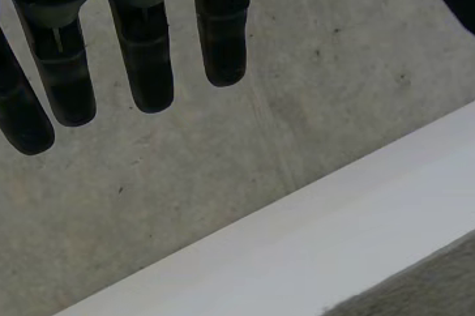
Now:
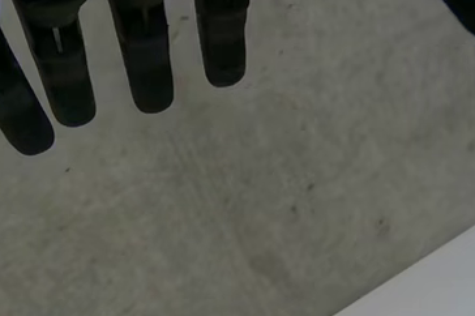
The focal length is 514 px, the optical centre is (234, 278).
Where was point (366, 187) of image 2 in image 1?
[391, 37]
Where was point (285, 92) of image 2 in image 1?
out of view
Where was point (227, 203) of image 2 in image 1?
[252, 37]
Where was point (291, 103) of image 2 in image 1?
out of view
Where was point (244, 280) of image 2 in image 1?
[262, 120]
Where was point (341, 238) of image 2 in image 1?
[361, 88]
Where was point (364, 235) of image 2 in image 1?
[384, 88]
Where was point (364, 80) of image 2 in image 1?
out of view
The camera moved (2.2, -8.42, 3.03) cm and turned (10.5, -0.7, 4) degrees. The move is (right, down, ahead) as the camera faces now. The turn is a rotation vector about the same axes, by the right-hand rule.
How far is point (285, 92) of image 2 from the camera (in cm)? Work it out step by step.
In image 1: out of view, so can't triangulate
Depth by eye ≈ 67.1 cm
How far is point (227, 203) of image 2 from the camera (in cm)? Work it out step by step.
In image 1: (252, 37)
Lens distortion: small
Without the rotation = (252, 37) rotated by (-10.5, 0.7, -4) degrees = (244, 143)
Shift in y = 143 - 203 = -60 px
Pixels from centre = 143 - 278 = -135 px
Depth = (focal length * move down - pixels from centre * move ahead) / shift = (514 * (-8.42) - (-135) * 3.03) / (-60) = (-4327.88 - (-409.05)) / (-60) = -3918.83 / (-60) = 65.3 cm
